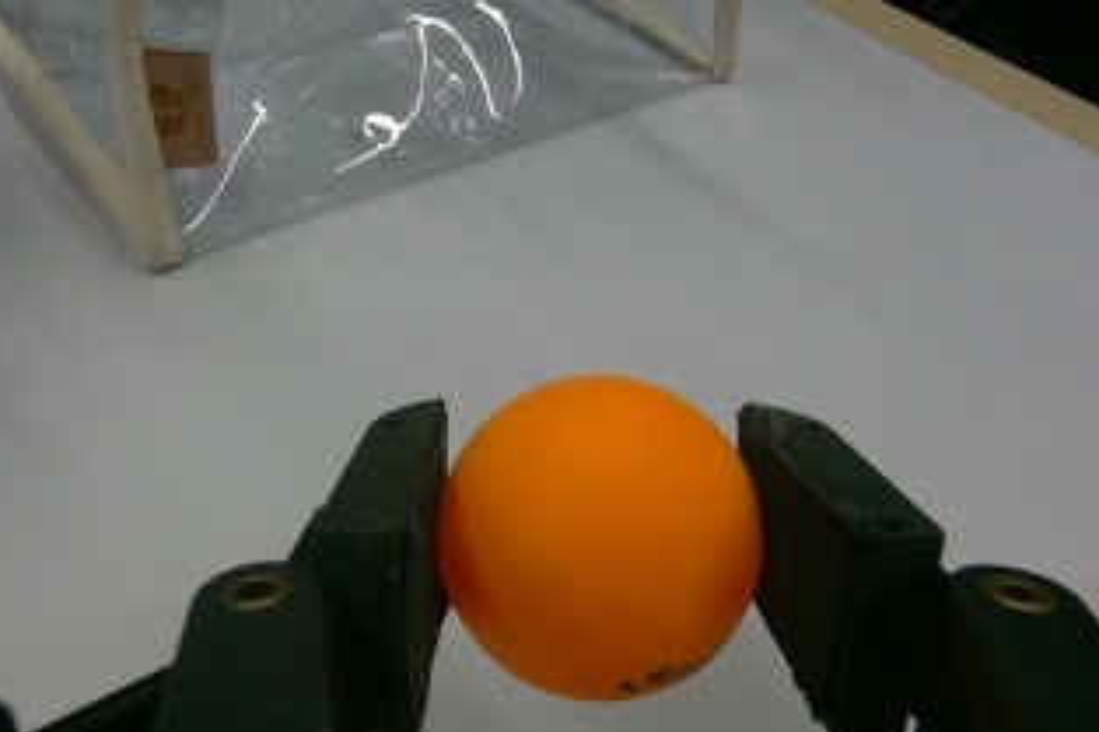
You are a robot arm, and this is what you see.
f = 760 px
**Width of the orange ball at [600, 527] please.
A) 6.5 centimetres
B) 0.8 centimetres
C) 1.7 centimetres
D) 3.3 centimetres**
D)

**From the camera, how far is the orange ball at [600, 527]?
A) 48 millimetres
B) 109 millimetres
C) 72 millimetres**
C)

